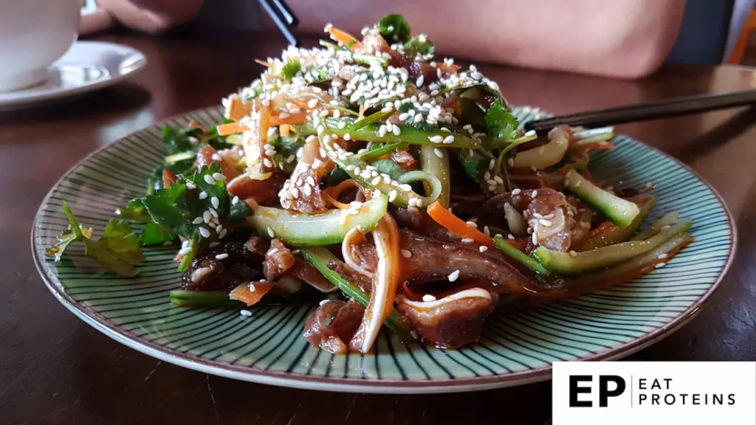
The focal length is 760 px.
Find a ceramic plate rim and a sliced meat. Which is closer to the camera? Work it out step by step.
Ceramic plate rim: at (365, 382), depth ≈ 20.5 cm
Sliced meat: at (464, 263), depth ≈ 25.7 cm
Compare the depths: 20.5 < 25.7
Closer: ceramic plate rim
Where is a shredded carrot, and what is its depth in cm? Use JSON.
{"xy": [457, 224], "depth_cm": 26.4}
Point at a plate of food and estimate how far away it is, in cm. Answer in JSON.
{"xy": [381, 232], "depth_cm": 25.8}
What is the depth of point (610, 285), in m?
0.270
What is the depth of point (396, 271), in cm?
25.1
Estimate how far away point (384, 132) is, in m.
0.274
